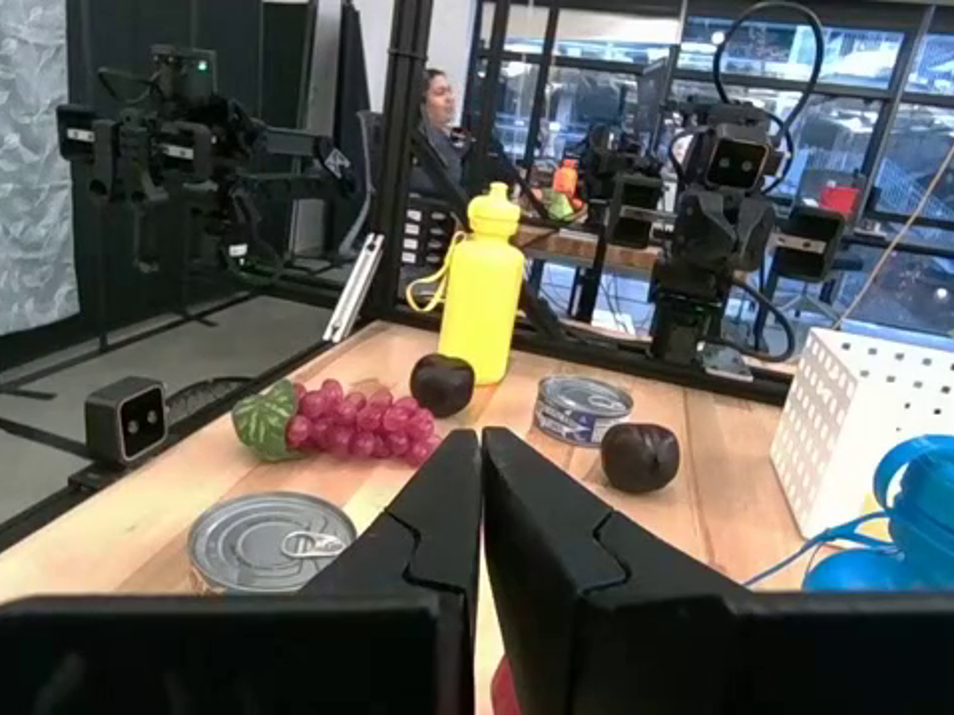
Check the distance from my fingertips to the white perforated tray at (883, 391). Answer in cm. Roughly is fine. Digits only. 41
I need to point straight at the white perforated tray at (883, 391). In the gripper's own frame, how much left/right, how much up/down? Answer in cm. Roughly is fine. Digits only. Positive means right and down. (28, 11)
